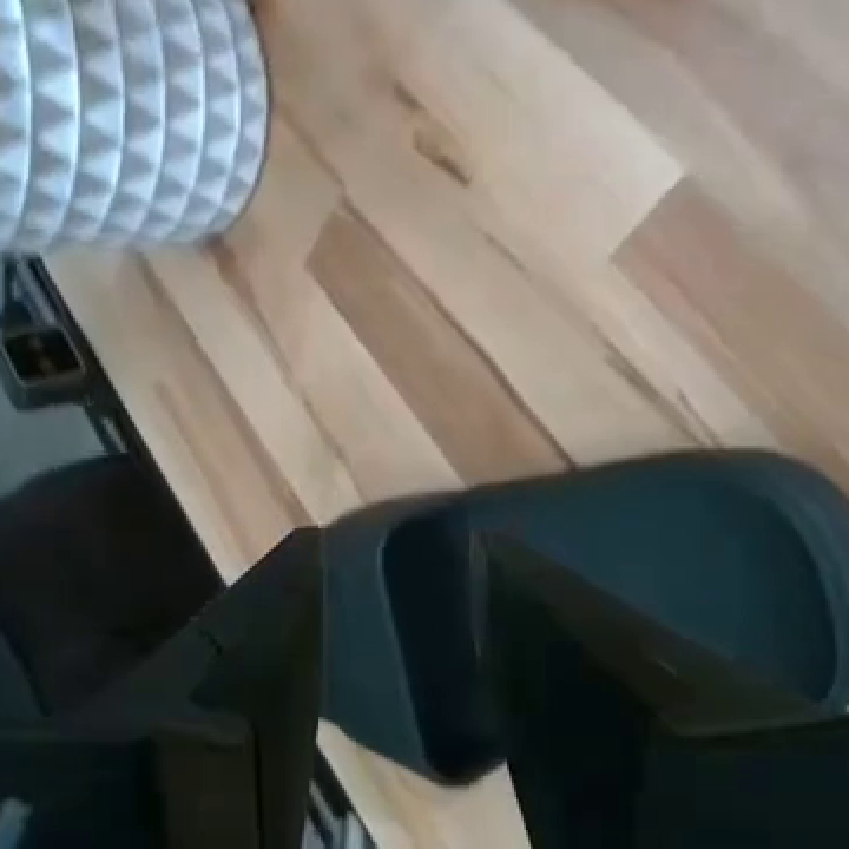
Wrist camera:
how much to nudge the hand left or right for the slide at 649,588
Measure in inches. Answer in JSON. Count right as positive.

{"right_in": 3}

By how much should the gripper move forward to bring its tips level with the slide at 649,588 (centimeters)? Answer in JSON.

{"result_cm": 10}

